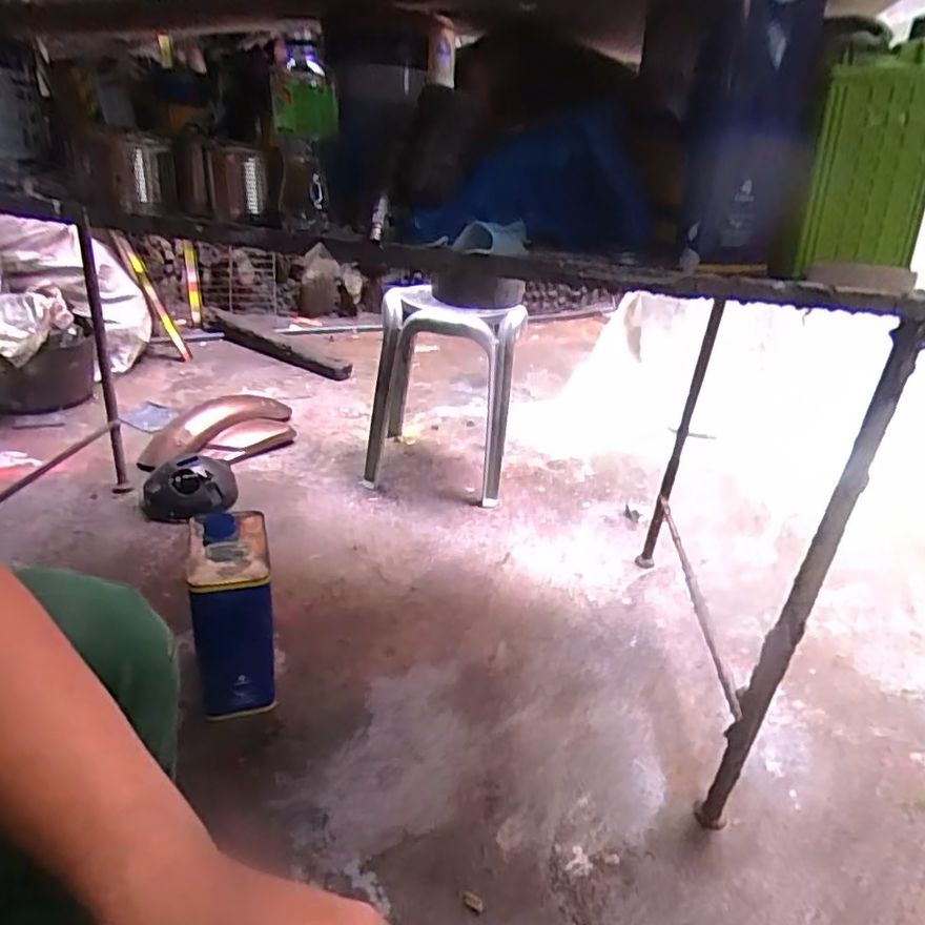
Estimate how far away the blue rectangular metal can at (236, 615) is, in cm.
91.4
